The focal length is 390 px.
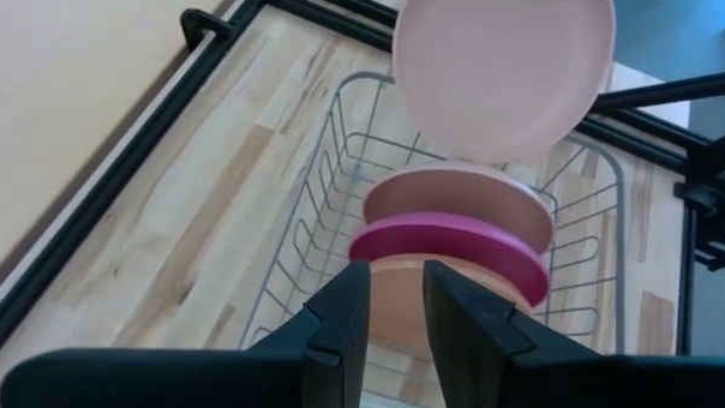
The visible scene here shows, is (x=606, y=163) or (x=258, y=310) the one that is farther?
(x=606, y=163)

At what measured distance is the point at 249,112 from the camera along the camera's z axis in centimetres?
55.0

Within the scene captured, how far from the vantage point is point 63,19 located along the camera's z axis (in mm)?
589

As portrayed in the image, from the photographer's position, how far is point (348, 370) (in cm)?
6.4

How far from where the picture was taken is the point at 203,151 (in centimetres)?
51.7

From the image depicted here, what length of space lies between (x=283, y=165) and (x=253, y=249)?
0.401 ft

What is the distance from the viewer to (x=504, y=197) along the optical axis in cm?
34.2

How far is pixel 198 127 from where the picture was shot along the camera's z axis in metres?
0.530

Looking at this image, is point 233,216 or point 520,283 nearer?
point 520,283

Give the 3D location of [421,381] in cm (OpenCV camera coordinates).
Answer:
(6.8, 20.2, 43.7)

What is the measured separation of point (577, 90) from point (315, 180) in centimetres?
31.8

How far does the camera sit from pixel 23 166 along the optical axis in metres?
0.490

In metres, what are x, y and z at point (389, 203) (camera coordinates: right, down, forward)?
(0.025, 0.000, 0.368)

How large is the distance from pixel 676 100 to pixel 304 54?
51.9cm

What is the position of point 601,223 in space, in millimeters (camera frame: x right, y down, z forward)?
(341, 28, 550)

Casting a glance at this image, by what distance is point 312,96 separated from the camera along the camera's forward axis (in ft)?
1.885

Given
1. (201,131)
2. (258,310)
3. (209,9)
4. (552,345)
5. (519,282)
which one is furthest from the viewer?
(209,9)

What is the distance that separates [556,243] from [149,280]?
1.709ft

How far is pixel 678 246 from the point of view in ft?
1.802

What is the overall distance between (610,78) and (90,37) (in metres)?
0.836

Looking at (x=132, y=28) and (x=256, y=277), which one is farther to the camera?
(x=132, y=28)

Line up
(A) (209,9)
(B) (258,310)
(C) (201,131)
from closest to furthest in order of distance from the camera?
(B) (258,310) < (C) (201,131) < (A) (209,9)

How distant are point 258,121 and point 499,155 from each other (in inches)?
13.33
